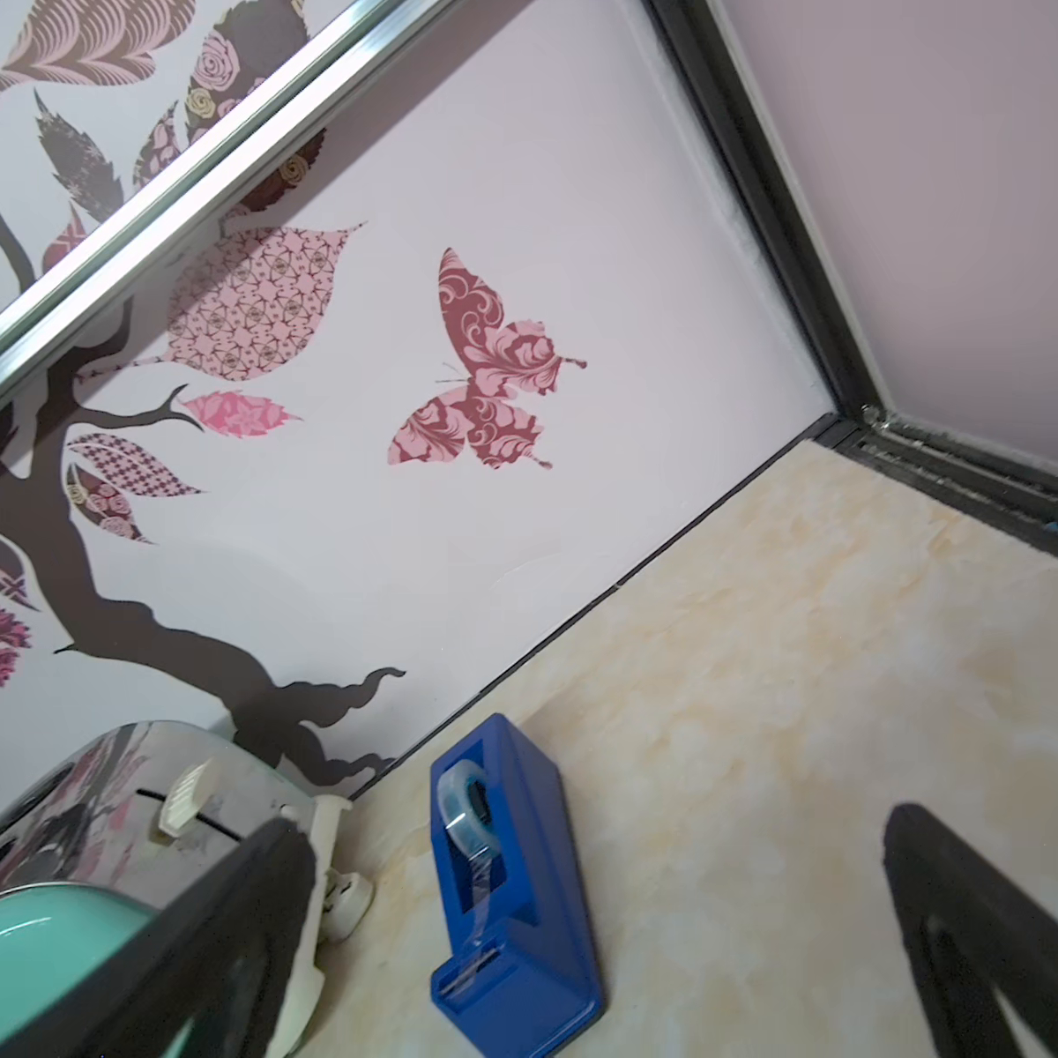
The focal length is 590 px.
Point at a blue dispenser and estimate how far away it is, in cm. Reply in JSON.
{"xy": [520, 994], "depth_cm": 26.8}
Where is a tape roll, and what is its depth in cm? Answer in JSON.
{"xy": [461, 787], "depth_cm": 33.7}
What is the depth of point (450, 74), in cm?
44.2
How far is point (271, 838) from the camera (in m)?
0.088
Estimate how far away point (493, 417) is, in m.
0.534
